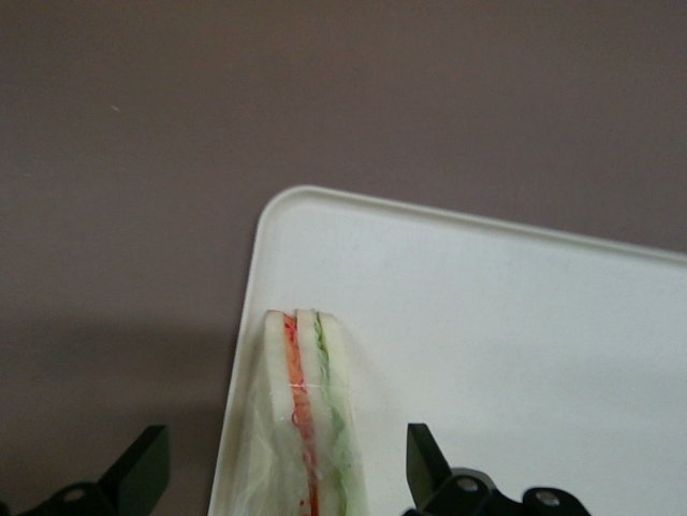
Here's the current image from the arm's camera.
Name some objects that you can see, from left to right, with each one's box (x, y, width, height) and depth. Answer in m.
- white tray: [209, 187, 478, 329], 0.312 m
- wrapped sandwich: [232, 311, 136, 205], 0.205 m

